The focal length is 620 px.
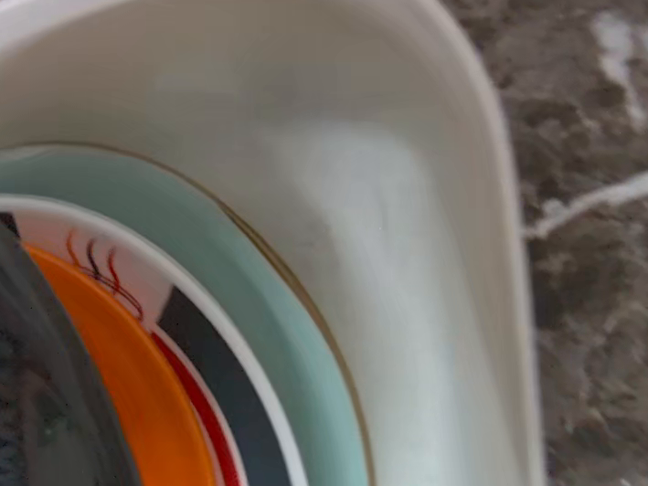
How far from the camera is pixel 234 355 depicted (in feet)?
0.504

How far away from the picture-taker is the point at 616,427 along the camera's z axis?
0.601 ft

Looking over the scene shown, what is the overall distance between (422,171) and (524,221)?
0.029m

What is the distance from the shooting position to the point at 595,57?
0.182 metres

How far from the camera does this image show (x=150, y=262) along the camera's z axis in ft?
0.506

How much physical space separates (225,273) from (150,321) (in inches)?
0.91

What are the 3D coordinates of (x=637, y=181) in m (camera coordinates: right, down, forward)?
(0.075, -0.013, 0.182)

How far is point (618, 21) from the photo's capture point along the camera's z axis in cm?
18.1

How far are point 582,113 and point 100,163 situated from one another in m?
0.126

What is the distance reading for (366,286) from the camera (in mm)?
186

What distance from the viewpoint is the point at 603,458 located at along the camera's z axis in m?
0.184

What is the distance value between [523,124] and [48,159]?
128 millimetres

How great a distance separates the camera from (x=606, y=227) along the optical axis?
0.182 metres

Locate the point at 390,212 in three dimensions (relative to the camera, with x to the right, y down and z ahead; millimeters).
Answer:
(16, -7, 185)

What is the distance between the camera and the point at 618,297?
0.599ft

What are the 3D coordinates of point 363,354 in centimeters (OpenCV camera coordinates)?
(0.9, 3.1, 18.6)
